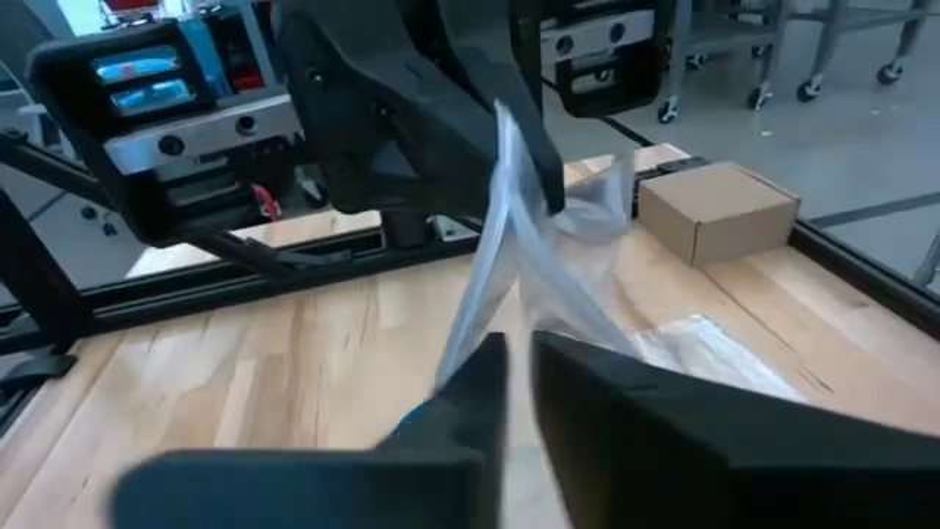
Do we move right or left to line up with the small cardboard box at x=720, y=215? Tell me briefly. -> right
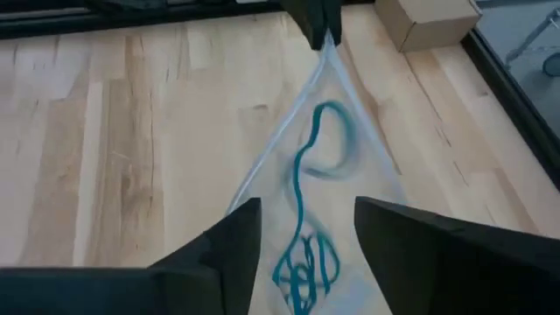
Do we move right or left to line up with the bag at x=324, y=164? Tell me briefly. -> right
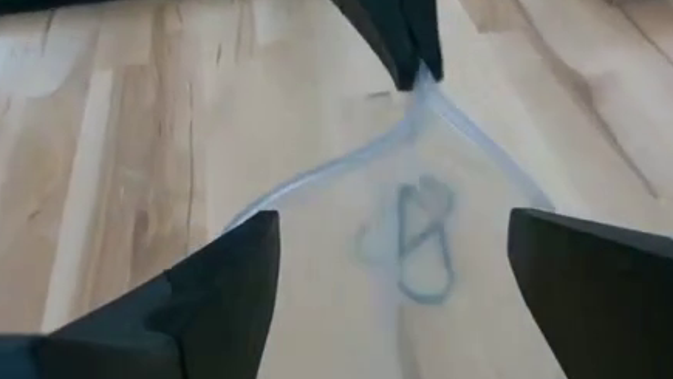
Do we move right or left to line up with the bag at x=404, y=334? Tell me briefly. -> right
